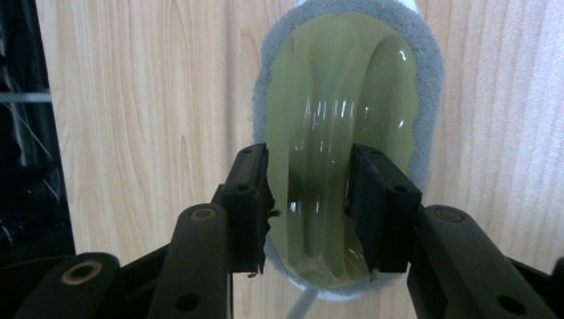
Estimate depth: the spot at x=149, y=281. About 2.5 in from the camera.
Estimate depth: the spot at x=460, y=51. About 5.2 in from the camera.
Estimate depth: the spot at x=107, y=36. About 9.5 in from the camera.
Estimate depth: the spot at x=460, y=149. About 5.6 in from the camera.
